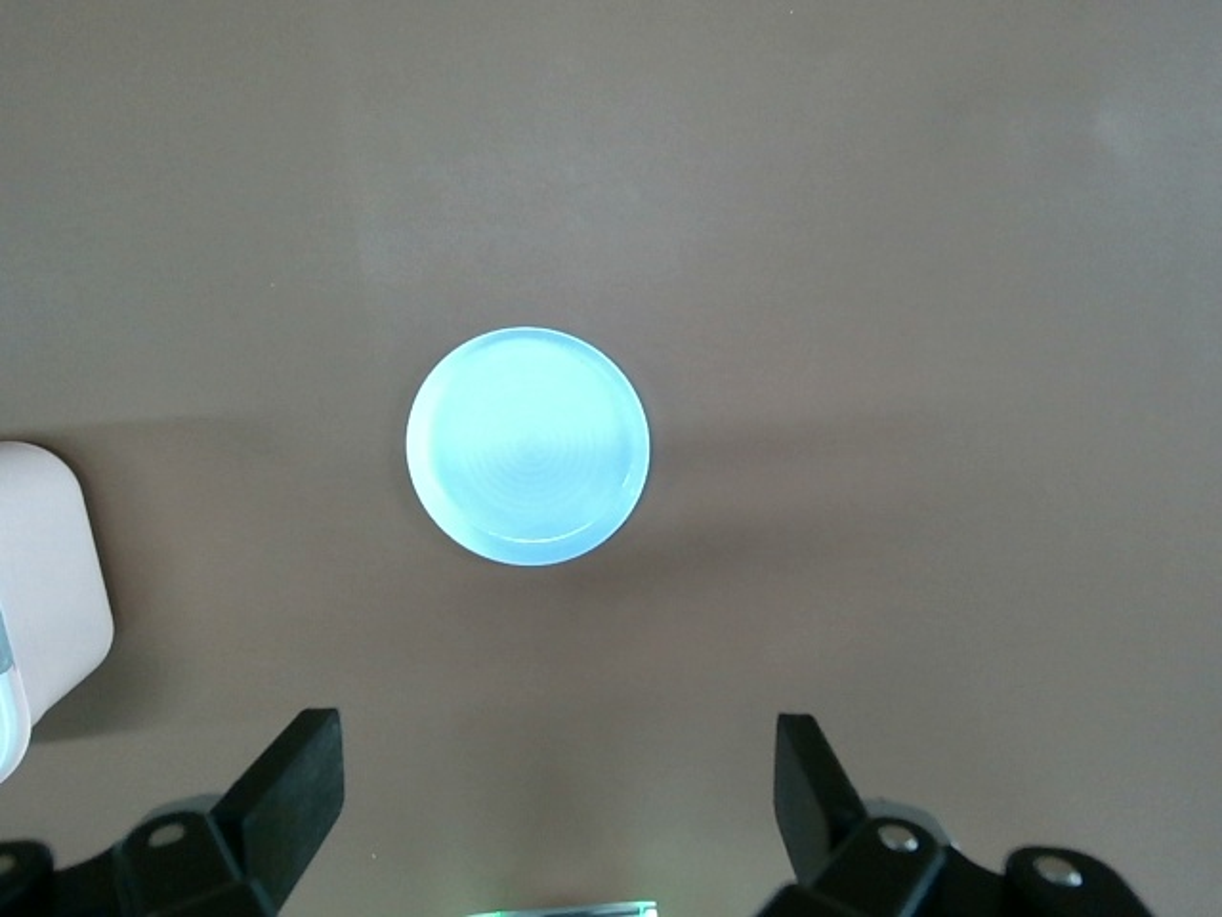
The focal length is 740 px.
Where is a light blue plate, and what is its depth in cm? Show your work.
Location: (529, 446)
Edge pixels: (405, 447), (650, 447)
Size in the image = 650 - 405 = 245 px
Actual size ≈ 18.7 cm
Distance from the camera = focal length · actual size / size in the image = 740 · 18.7 / 245 = 56.5 cm
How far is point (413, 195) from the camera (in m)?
0.54
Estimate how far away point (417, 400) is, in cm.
55.7
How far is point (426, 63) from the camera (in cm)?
52.3
